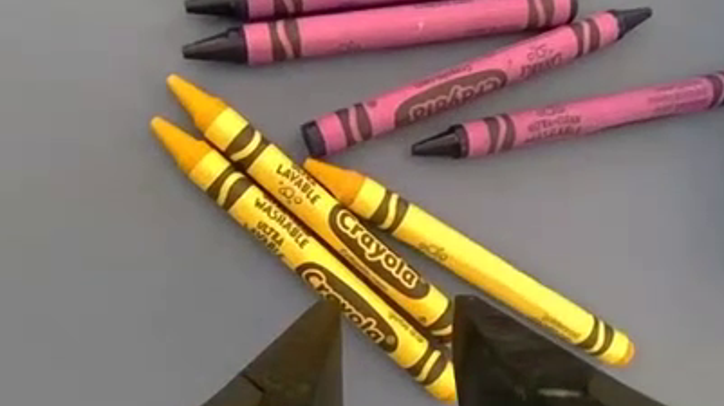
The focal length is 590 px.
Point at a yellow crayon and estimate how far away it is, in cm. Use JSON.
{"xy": [372, 201], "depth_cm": 13.3}
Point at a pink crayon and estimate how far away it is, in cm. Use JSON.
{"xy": [542, 53], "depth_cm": 13.9}
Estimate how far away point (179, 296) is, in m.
0.132
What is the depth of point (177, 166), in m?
0.131
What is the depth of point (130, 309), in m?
0.130
